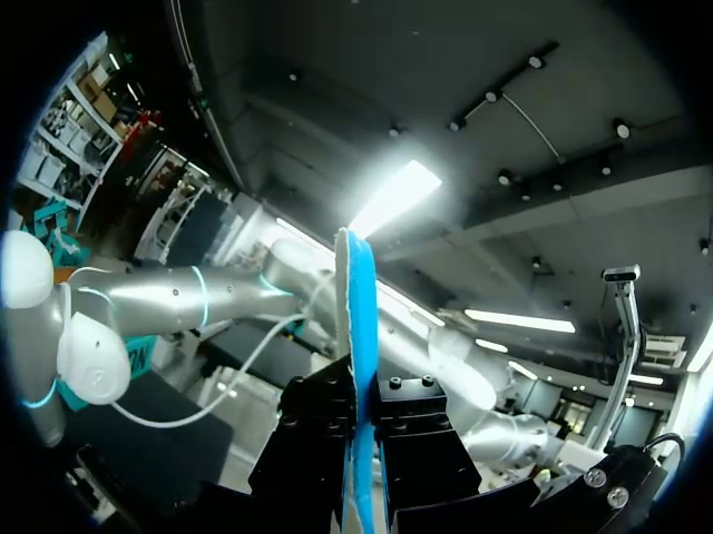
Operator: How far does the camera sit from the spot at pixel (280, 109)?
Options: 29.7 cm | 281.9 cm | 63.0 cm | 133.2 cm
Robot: 281.9 cm
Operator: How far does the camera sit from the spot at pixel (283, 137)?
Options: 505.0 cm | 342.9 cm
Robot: 342.9 cm
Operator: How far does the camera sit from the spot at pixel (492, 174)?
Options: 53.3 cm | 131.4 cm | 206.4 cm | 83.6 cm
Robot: 206.4 cm
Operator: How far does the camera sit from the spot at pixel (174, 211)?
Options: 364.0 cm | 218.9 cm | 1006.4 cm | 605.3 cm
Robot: 364.0 cm
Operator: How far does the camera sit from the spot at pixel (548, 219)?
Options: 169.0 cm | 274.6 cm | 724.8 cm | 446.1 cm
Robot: 169.0 cm
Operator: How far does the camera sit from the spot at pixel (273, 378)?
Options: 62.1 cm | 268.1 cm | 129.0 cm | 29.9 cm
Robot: 129.0 cm
